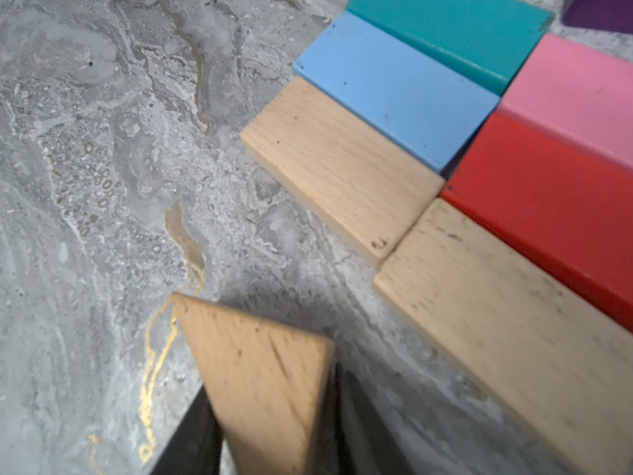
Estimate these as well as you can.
Operator: Report the horizontal and vertical correction that brings the gripper in line with the plain wood triangle block at 566,368. (in inches)
Robot: Right: 2.4 inches / up: 0.9 inches.
Operator: Tell me the distance between the camera and the plain wood triangle block at 566,368. (in inches)
Robot: 3.0 inches.
